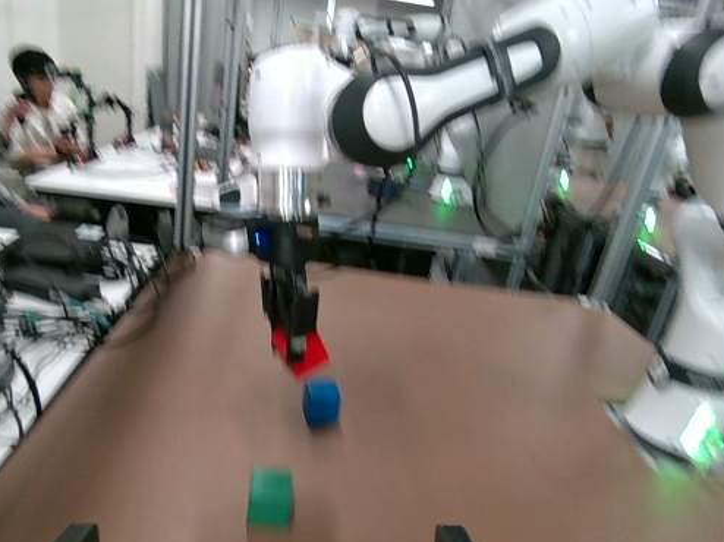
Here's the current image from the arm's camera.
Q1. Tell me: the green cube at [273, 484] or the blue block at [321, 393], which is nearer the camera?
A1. green cube

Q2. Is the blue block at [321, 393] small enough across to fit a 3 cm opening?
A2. No

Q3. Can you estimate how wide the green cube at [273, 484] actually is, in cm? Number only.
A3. 5.2

